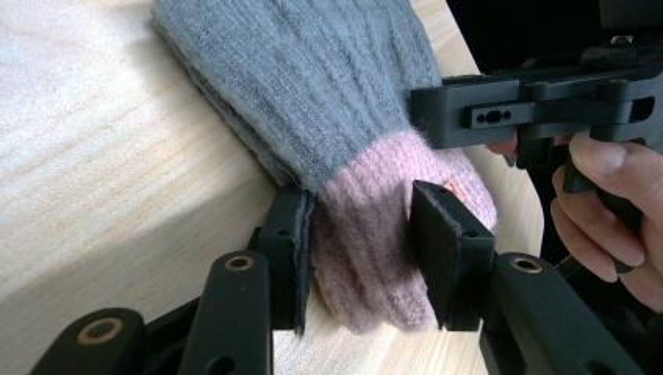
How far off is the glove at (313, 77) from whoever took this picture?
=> The glove at (313, 77) lies at roughly 111 millimetres from the camera.
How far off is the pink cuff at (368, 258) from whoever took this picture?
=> The pink cuff at (368, 258) lies at roughly 107 millimetres from the camera.
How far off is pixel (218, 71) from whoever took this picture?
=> Pixel (218, 71) lies at roughly 97 millimetres from the camera.
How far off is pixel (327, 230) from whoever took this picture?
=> Pixel (327, 230) lies at roughly 110 millimetres from the camera.
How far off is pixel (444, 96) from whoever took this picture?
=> Pixel (444, 96) lies at roughly 123 millimetres from the camera.
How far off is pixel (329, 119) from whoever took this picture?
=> Pixel (329, 119) lies at roughly 111 millimetres from the camera.
